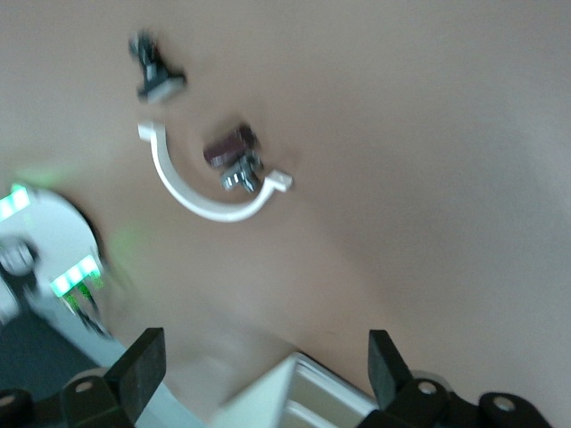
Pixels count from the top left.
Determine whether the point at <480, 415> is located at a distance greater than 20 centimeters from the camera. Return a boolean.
False

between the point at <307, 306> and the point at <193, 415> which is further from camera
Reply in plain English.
The point at <193, 415> sits farther back.

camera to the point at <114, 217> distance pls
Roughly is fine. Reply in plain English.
It's about 55 centimeters away.

